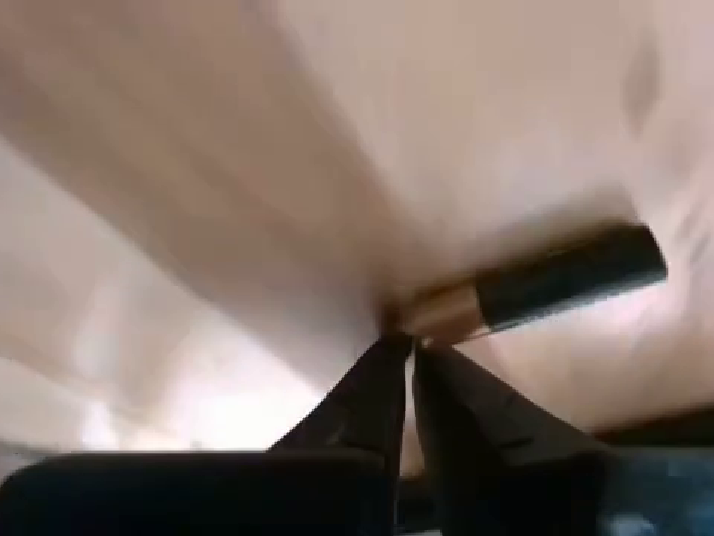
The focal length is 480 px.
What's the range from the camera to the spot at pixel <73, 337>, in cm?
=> about 10.1 cm
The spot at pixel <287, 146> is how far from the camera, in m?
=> about 0.068 m
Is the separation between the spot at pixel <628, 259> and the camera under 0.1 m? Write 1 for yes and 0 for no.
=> 1
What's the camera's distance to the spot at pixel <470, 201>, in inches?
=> about 3.0 in
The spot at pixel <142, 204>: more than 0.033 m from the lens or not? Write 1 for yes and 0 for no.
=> 1
